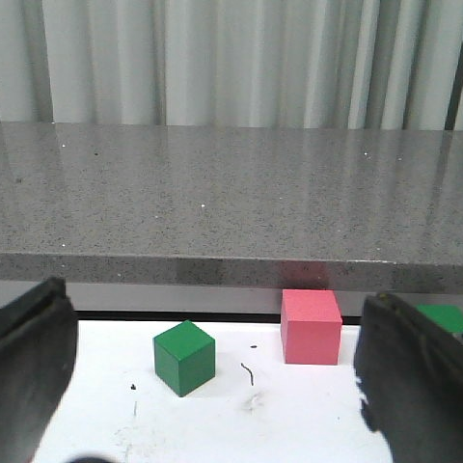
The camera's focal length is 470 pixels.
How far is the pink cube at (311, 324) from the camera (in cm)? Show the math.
True size: about 8.2 cm
Edge pixels: (311, 290), (311, 364)
Size in pixels = 364 - 290 = 74 px
Depth = focal length * true size / size in pixels = 470 * 8.2 / 74 = 52.1 cm
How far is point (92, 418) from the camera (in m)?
0.468
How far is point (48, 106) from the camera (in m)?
1.195
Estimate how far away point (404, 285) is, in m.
0.574
